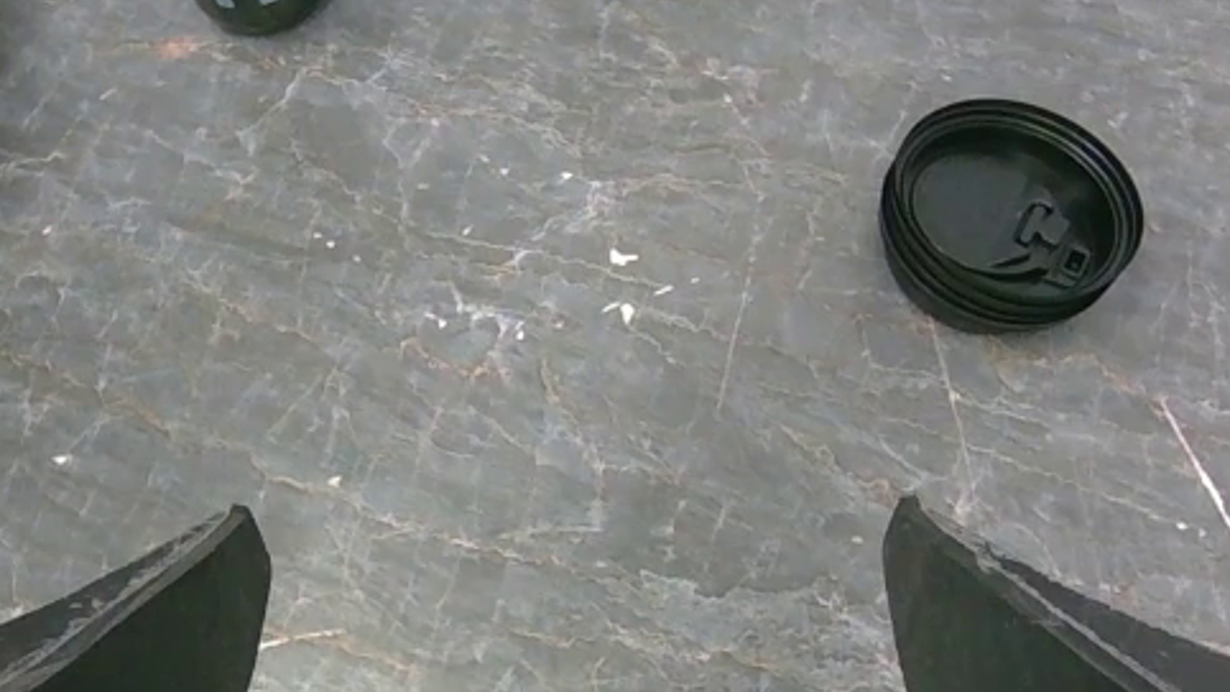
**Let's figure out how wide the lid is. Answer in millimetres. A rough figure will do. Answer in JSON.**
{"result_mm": 95}

